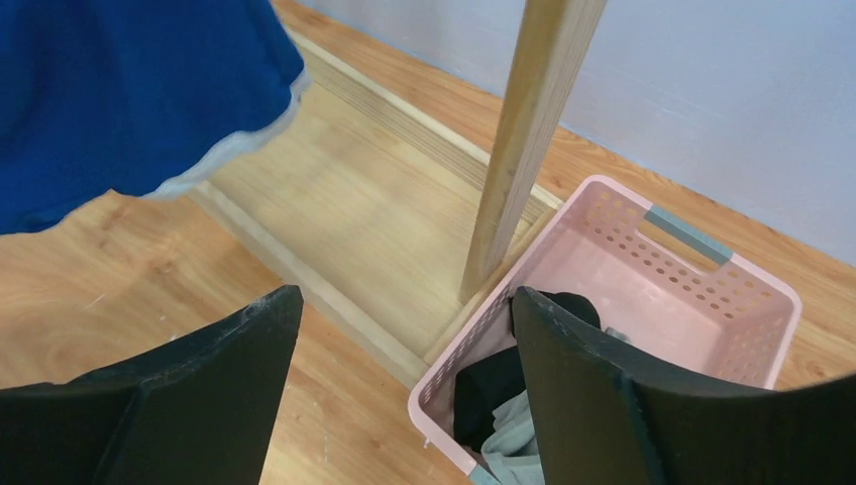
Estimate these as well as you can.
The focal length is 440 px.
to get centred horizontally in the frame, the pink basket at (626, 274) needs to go left.
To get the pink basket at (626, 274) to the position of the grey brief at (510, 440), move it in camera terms 15.9 centimetres to the left, 9.6 centimetres down and 17.5 centimetres back.
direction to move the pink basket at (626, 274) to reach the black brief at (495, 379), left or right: left
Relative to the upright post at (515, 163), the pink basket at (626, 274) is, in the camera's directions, 17.1 centimetres to the right, 7.5 centimetres down and 24.5 centimetres forward.
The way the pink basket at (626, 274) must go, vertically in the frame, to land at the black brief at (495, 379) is down.
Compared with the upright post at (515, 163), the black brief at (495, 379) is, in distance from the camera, farther.
